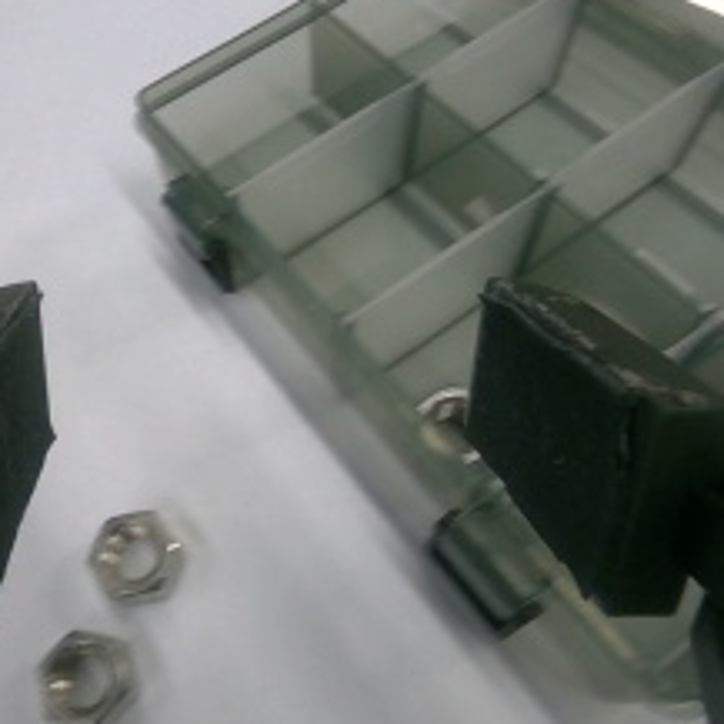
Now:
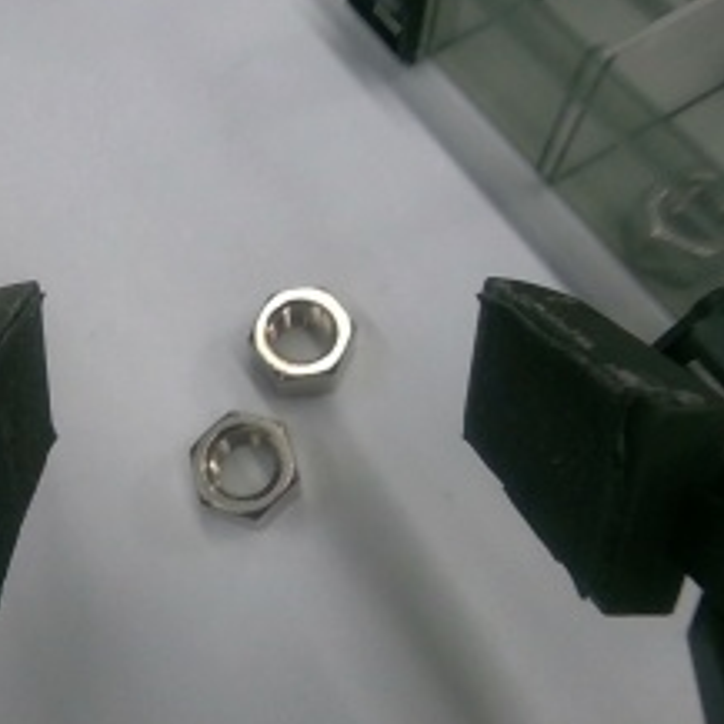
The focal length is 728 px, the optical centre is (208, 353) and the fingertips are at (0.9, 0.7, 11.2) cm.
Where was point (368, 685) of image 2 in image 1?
out of view
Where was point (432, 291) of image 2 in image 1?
[253, 497]
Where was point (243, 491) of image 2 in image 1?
[85, 701]
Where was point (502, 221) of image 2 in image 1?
[311, 432]
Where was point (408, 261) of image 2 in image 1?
[233, 471]
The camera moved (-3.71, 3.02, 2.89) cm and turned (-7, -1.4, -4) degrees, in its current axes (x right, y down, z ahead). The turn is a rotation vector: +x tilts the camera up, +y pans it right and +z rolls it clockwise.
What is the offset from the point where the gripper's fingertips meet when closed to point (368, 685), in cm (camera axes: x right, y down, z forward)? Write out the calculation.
In image 1: out of view, so can't triangulate
Depth ≈ 13.9 cm
Right of the camera = (x − centre x) × depth / focal length = (368 − 208) × 13.9 / 728 = 3.1 cm
Down from the camera = (y − centre y) × depth / focal length = (685 − 353) × 13.9 / 728 = 6.3 cm
From the fingertips = (right, down, depth) − fingertips = (3.1, 6.3, 13.9) − (0.9, 0.7, 11.2) = (2.2, 5.6, 2.7) cm
Would closing now pinch that exact spot? no
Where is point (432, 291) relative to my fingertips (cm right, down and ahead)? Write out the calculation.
In image 1: (253, 497)
Lens distortion: small
With the camera's turn undone = (253, 497) rotated by (7, 1.4, 4) degrees = (263, 410)
Parallax in x = 263 − 432 = -169 px
Pixels from centre = 263 − 208 = 55 px
Depth = (focal length × move right − pixels from centre × move ahead) / parallax = (728 × (-3.71) − 55 × 2.89) / (-169) = (-2700.88 − 158.95) / (-169) = -2859.83 / (-169) = 16.9 cm
Right of the camera = (x − centre x) × depth / focal length = (432 − 208) × 16.9 / 728 = 5.2 cm
Down from the camera = (y − centre y) × depth / focal length = (291 − 353) × 16.9 / 728 = -1.4 cm
From the fingertips = (right, down, depth) − fingertips = (5.2, -1.4, 16.9) − (0.9, 0.7, 11.2) = (4.3, -2.1, 5.7) cm
Would closing now pinch that exact spot? no
